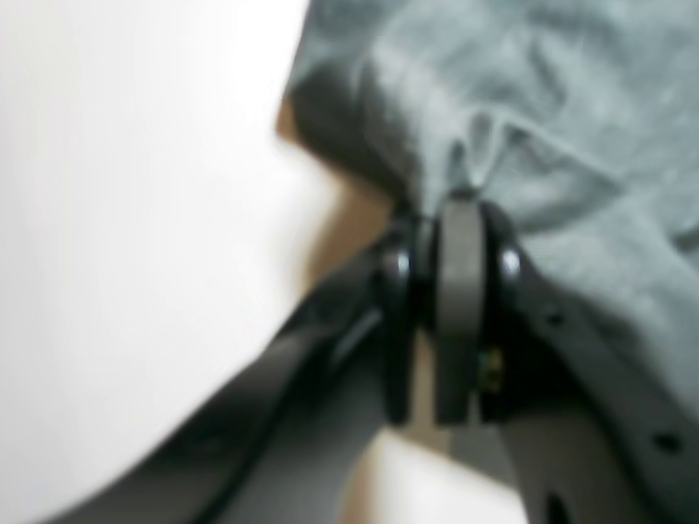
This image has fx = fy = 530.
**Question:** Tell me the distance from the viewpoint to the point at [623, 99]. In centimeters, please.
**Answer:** Looks like 14.9 centimeters.

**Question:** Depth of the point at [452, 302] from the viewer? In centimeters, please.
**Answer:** Looks like 9.5 centimeters.

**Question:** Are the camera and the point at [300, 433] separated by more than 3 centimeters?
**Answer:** Yes.

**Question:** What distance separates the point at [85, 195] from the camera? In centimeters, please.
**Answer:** The camera is 18.4 centimeters from the point at [85, 195].

